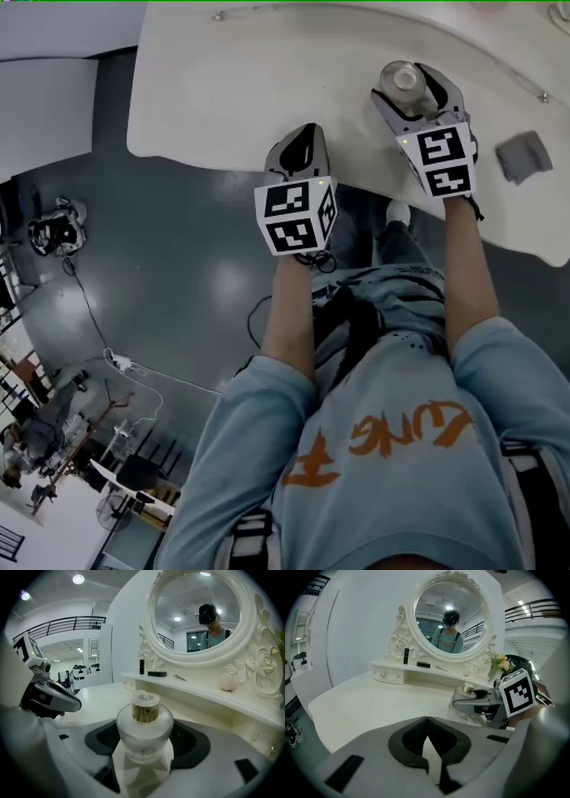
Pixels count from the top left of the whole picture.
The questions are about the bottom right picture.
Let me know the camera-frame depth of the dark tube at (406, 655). 27.8 cm.
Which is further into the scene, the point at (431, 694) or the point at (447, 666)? The point at (447, 666).
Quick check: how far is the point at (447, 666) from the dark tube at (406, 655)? 21.7 cm.
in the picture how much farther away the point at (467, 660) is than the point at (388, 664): 8.6 cm.
